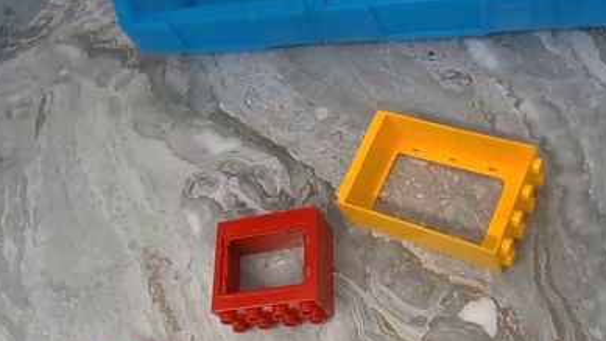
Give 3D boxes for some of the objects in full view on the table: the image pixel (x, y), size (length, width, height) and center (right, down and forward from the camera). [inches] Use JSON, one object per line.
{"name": "red toy brick", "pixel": [312, 301], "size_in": [2.7, 2.5, 1.3], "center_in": [-0.6, 2.4, 14.0]}
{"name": "yellow toy brick", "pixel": [519, 165], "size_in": [4.0, 3.0, 1.3], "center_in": [3.1, 0.4, 13.6]}

